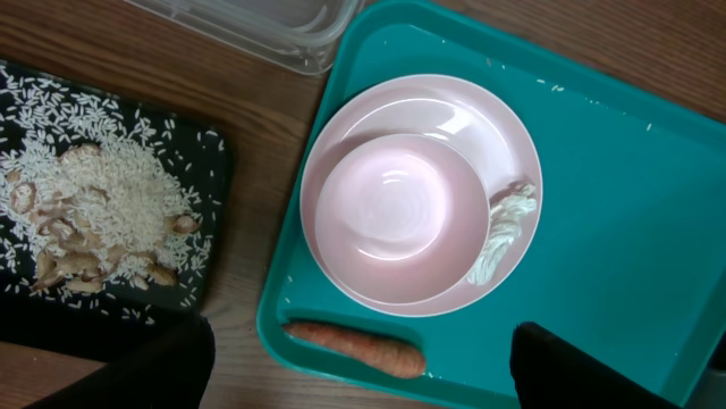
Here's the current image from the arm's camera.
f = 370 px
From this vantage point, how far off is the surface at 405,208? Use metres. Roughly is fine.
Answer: Approximately 0.29 m
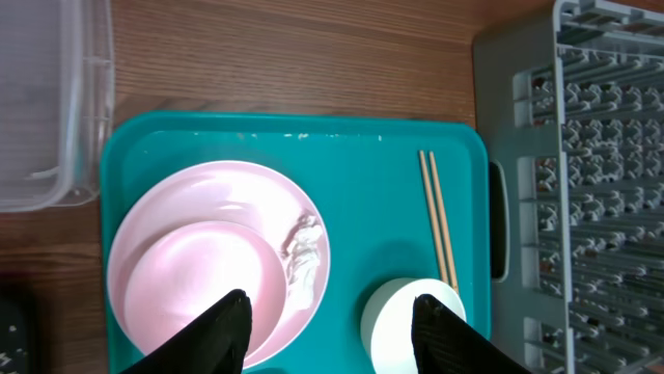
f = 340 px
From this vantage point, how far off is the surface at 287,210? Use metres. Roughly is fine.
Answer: Approximately 0.32 m
